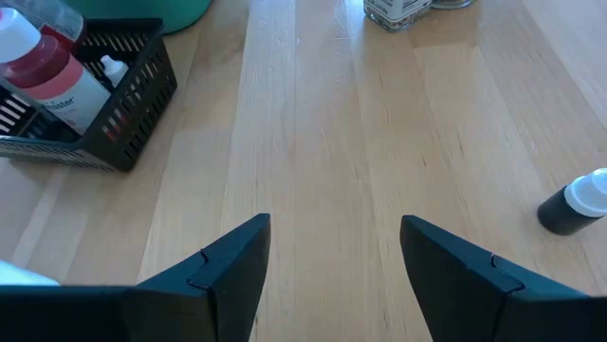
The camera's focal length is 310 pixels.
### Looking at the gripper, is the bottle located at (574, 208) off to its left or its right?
Right

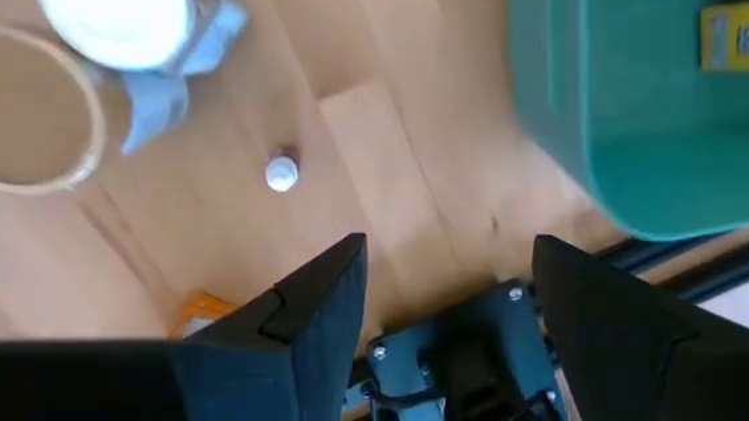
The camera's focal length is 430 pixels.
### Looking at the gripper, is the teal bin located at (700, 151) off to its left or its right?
Right

